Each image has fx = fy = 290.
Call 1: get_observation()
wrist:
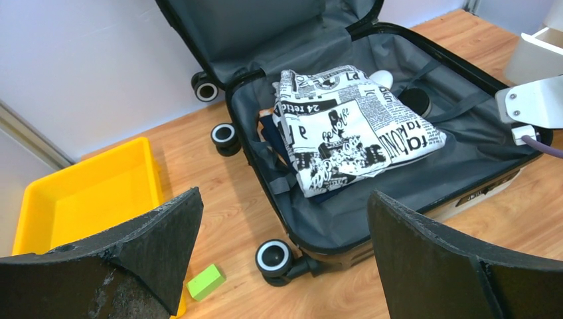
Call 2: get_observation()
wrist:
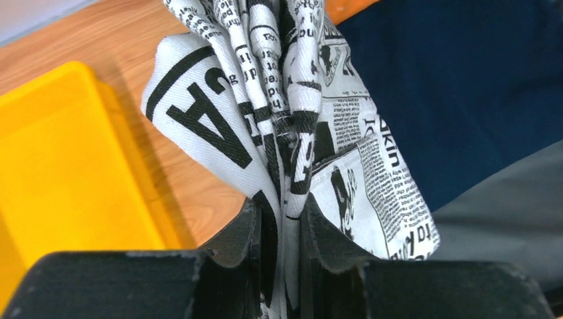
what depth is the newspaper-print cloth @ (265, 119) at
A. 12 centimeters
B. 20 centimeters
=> A. 12 centimeters
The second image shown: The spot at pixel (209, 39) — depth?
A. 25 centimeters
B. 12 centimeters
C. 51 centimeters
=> B. 12 centimeters
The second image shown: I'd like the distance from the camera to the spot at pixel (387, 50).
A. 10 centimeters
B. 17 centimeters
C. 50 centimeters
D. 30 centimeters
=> D. 30 centimeters
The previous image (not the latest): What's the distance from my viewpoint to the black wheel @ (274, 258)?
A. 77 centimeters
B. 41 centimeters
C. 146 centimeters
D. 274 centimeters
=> B. 41 centimeters
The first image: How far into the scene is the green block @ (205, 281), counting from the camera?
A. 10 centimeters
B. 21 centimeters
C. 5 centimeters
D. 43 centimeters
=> D. 43 centimeters
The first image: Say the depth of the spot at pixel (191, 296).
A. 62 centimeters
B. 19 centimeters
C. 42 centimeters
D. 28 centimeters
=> C. 42 centimeters
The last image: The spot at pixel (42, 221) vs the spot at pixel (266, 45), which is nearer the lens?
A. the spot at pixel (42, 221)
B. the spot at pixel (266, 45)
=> B. the spot at pixel (266, 45)
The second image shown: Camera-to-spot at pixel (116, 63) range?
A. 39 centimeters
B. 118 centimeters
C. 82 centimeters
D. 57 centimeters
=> A. 39 centimeters
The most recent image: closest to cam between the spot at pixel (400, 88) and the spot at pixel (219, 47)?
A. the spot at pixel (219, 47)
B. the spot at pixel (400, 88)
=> A. the spot at pixel (219, 47)
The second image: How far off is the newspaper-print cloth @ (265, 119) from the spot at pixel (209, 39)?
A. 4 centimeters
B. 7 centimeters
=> A. 4 centimeters
